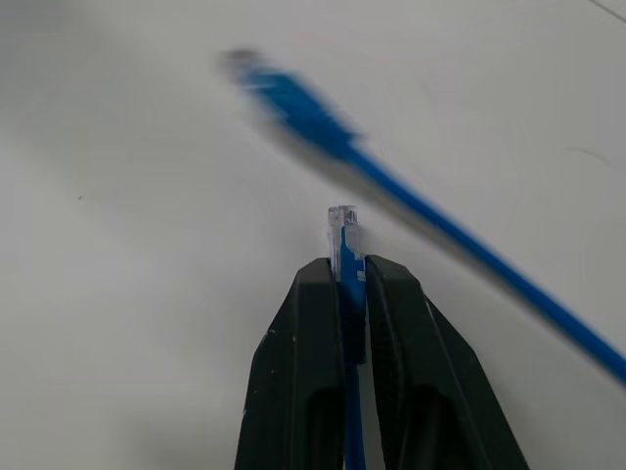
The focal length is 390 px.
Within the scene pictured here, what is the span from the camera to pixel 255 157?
0.380ft

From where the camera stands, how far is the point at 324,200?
11.1cm

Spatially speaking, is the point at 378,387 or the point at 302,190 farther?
the point at 302,190

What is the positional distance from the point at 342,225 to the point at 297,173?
24mm

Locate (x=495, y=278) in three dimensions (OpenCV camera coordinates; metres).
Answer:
(0.050, 0.012, 0.099)

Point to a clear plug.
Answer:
(342, 220)

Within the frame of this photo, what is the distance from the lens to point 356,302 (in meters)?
0.087

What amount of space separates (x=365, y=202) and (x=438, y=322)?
0.046 m

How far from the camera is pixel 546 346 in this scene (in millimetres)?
94

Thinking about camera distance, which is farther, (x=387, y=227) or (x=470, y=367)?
(x=387, y=227)

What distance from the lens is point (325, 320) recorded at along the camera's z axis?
0.068 metres

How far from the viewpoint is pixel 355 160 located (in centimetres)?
11.2

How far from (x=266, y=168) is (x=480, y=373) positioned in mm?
78

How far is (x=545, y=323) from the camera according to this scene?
9.5 centimetres

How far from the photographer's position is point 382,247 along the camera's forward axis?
106 millimetres

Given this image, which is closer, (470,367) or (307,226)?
(470,367)

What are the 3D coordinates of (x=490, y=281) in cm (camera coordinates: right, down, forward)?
(4.8, 1.2, 9.9)
